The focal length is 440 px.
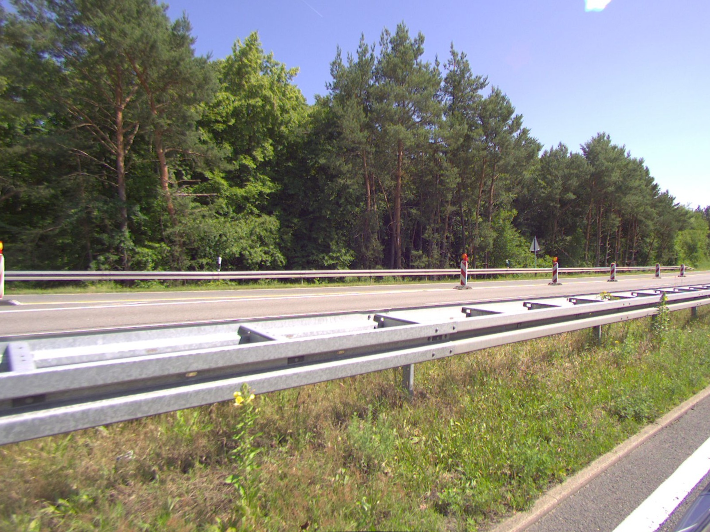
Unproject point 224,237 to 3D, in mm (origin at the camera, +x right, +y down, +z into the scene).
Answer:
(-7179, -1514, 24570)

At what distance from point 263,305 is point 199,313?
1.95 meters

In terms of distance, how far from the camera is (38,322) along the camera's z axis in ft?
26.1

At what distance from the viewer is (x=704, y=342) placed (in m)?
6.95

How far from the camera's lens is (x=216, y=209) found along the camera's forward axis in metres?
26.1

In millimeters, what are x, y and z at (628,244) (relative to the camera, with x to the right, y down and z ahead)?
(38958, -2904, 61056)

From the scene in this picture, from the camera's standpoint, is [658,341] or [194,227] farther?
[194,227]

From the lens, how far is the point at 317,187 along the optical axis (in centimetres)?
3189

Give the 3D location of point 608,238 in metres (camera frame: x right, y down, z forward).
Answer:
(31.65, -3.32, 53.67)

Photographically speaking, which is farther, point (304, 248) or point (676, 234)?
point (676, 234)

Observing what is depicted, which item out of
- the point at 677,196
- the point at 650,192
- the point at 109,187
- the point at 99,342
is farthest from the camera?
the point at 677,196

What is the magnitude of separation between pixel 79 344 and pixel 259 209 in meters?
23.5

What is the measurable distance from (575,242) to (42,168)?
46031 mm

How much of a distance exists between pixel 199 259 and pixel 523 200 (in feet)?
122

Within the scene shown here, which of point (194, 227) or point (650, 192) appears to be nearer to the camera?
point (194, 227)

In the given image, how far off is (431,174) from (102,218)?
2356 centimetres

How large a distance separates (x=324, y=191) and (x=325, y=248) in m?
3.60

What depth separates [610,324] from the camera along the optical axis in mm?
6738

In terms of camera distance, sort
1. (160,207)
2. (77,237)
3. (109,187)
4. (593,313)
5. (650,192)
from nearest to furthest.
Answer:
(593,313), (77,237), (160,207), (109,187), (650,192)

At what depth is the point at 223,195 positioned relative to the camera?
26188mm

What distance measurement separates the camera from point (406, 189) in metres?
36.8

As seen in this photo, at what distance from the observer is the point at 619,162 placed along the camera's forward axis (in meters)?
45.1

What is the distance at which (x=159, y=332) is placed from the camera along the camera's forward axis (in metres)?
6.88
